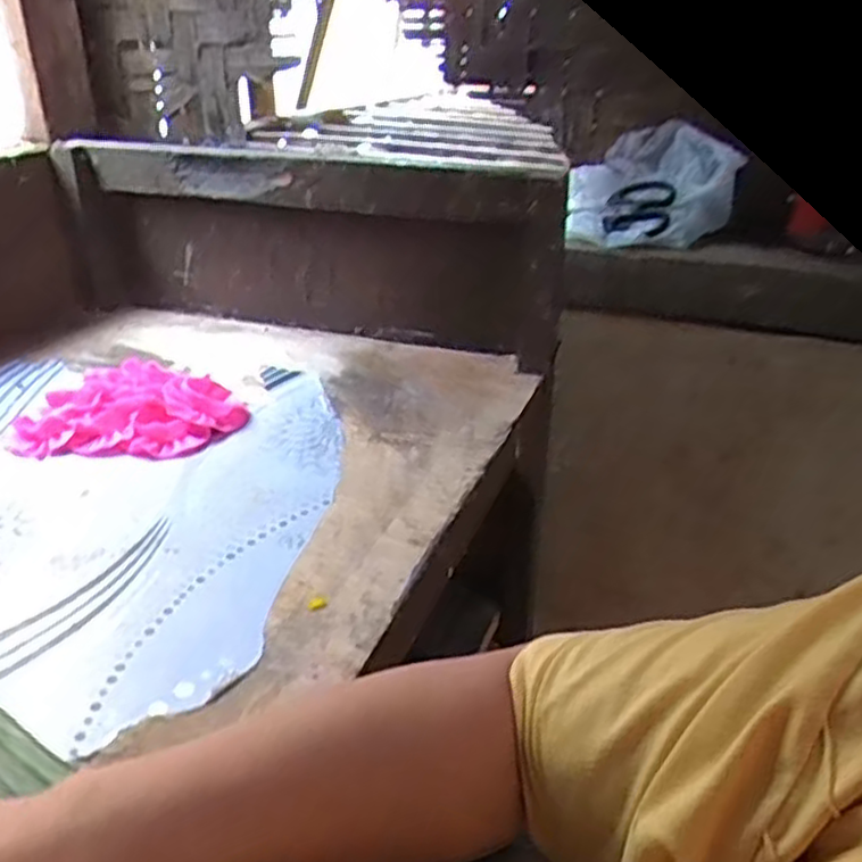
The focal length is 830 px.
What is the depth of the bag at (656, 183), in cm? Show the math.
Edges: (568, 183), (735, 183)
Actual span ≈ 16.6 cm
Span in pixels = 735 - 568 = 167 px
Depth = focal length · actual span / span in pixels = 830 · 16.6 / 167 = 82.5 cm
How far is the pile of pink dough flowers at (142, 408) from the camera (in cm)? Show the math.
Edges: (14, 419), (249, 419)
Actual span ≈ 19.5 cm
Span in pixels = 249 - 14 = 235 px
Depth = focal length · actual span / span in pixels = 830 · 19.5 / 235 = 68.9 cm
